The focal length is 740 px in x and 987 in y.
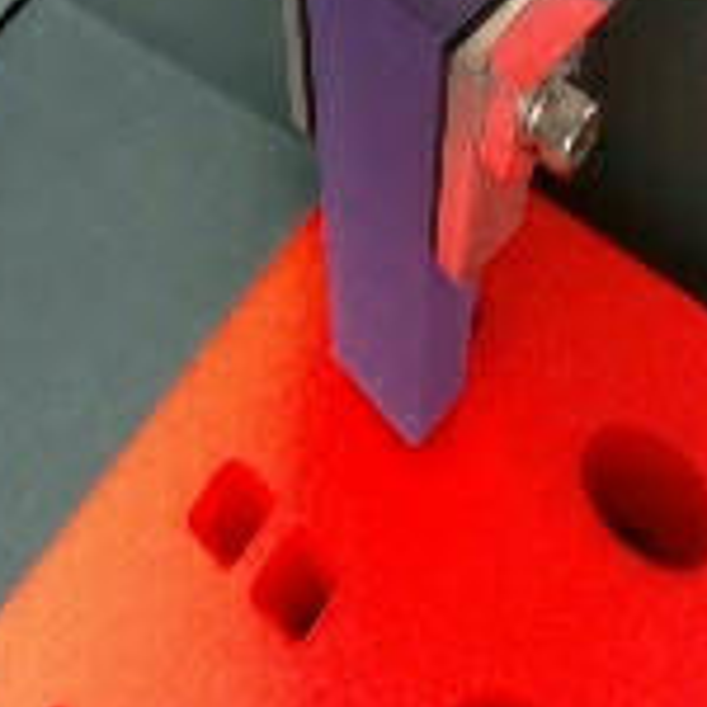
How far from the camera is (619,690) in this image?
175mm

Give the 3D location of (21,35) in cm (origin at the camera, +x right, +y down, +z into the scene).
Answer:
(-17.2, -12.4, 37.5)

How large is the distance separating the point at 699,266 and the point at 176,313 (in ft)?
0.64

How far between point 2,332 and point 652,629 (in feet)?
0.84

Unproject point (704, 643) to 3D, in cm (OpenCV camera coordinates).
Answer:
(8.4, 5.2, 17.7)

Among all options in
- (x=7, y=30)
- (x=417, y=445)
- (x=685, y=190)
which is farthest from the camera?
(x=7, y=30)

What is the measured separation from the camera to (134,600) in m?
0.20

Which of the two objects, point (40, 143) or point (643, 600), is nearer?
point (643, 600)

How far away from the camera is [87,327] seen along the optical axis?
0.30 m

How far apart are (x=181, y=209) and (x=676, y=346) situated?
204 millimetres

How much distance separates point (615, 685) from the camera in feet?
0.58

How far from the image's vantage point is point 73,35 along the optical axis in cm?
37.1

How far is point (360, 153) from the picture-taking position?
0.486 ft

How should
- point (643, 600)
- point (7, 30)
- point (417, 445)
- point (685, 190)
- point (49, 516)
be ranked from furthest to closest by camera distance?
point (7, 30), point (49, 516), point (685, 190), point (417, 445), point (643, 600)

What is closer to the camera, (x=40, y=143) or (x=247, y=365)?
(x=247, y=365)

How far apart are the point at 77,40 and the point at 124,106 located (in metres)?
0.05

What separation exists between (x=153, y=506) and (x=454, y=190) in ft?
0.39

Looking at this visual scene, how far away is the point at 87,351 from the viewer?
29.4 cm

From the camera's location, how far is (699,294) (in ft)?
0.81

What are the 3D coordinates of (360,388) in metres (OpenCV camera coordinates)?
(0.002, 0.007, 0.205)

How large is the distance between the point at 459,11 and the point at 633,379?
117mm

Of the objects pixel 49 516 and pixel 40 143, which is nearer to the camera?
pixel 49 516

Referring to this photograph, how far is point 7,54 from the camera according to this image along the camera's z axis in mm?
371
